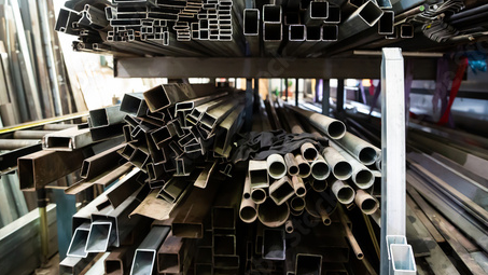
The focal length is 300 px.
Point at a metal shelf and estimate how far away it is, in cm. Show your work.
Pixel: (263, 68)
Edges: (114, 68), (435, 68)
Apparent size = 435 - 114 = 321 px
Physical size: about 141.4 cm
Depth = focal length * physical size / apparent size = 300 * 141.4 / 321 = 132.1 cm
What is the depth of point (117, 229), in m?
0.919
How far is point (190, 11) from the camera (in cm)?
93.2
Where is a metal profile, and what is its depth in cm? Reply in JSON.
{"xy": [148, 253], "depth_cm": 96.3}
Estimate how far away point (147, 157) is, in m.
0.910
